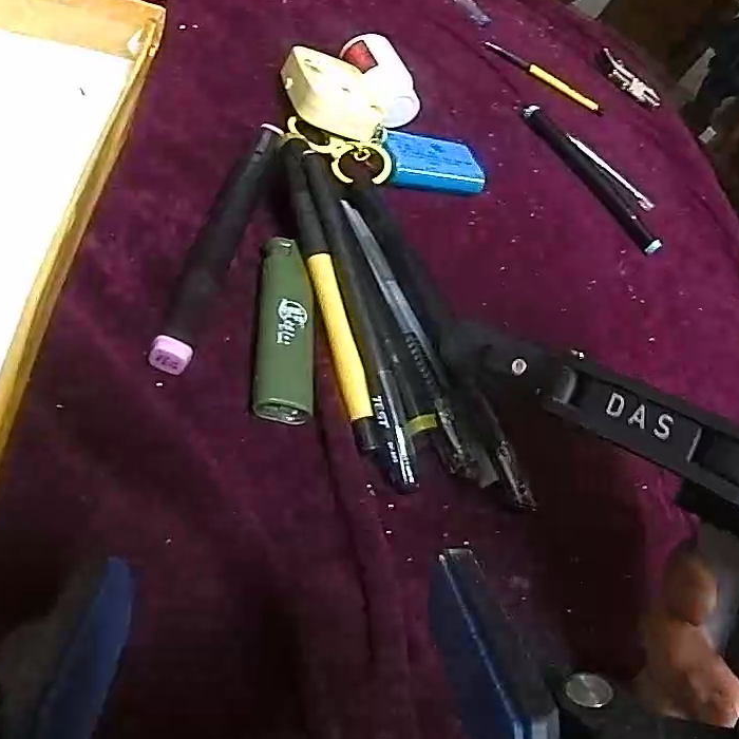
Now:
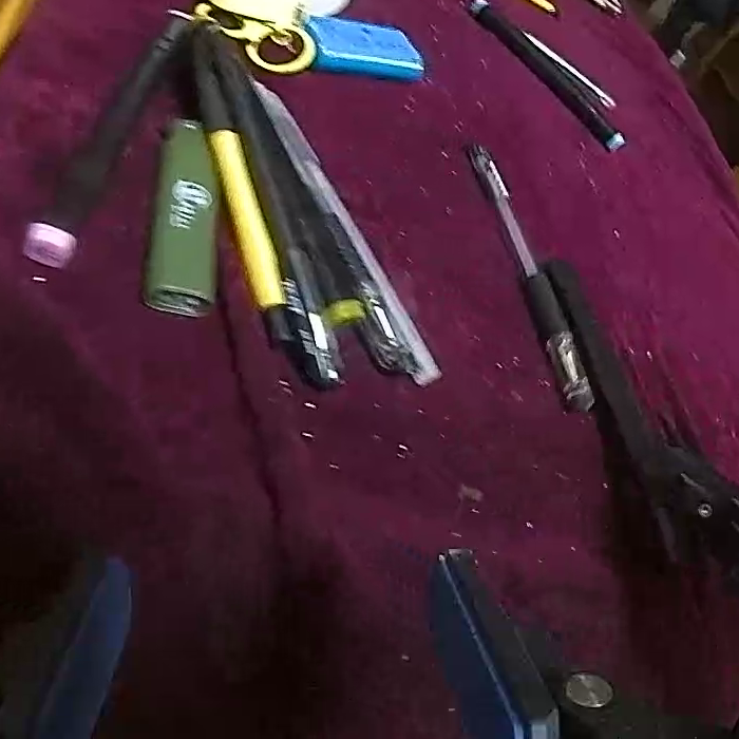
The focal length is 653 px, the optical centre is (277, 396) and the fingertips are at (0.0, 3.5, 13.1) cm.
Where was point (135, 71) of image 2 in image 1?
[232, 184]
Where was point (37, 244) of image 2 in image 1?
[160, 354]
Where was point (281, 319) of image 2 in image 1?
[369, 430]
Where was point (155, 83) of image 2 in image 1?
[254, 201]
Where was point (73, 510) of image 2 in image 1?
[190, 596]
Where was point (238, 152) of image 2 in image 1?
[332, 273]
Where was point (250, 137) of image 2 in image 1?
[342, 259]
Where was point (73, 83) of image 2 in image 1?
[175, 192]
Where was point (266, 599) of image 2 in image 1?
[351, 678]
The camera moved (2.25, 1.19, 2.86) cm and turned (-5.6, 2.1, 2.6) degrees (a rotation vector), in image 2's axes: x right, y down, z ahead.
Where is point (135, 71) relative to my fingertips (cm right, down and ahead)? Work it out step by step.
In image 1: (232, 184)
Lens distortion: too large to triangulate
Depth ≈ 21.8 cm
Right of the camera ≈ -5.3 cm
Down from the camera ≈ -12.2 cm
Offset = (right, down, depth) - fingertips = (-5.3, -12.2, 21.8) - (0.0, 3.5, 13.1) = (-5.3, -15.7, 8.7) cm
Would closing now pinch that exact spot? no
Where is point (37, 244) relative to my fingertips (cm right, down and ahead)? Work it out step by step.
In image 1: (160, 354)
Lens distortion: too large to triangulate
Depth ≈ 17.5 cm
Right of the camera ≈ -6.9 cm
Down from the camera ≈ -4.4 cm
Offset = (right, down, depth) - fingertips = (-6.9, -4.4, 17.5) - (0.0, 3.5, 13.1) = (-6.9, -7.9, 4.4) cm
Would closing now pinch that exact spot? no
